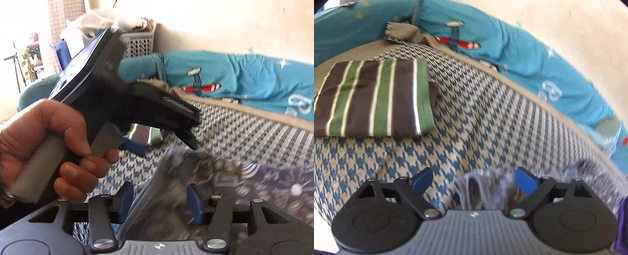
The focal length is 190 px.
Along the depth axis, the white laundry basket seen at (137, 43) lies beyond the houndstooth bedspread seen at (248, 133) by 40.5cm.
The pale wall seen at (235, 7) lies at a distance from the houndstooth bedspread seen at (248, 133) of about 48.6cm.
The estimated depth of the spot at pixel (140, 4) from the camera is 90.4cm.
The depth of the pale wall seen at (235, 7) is 55.8cm.
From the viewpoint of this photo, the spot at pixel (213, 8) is 62.5cm away.
